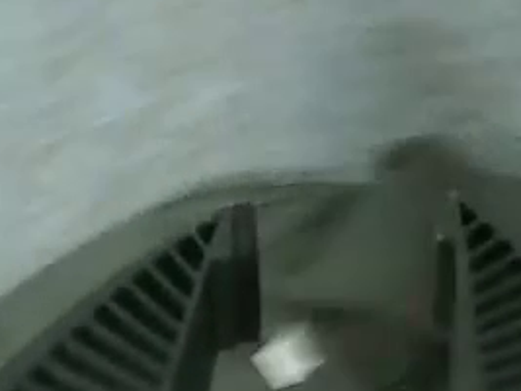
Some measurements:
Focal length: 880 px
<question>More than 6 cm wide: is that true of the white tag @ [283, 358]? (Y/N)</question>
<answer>N</answer>
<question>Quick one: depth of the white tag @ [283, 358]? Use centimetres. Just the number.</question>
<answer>33.6</answer>
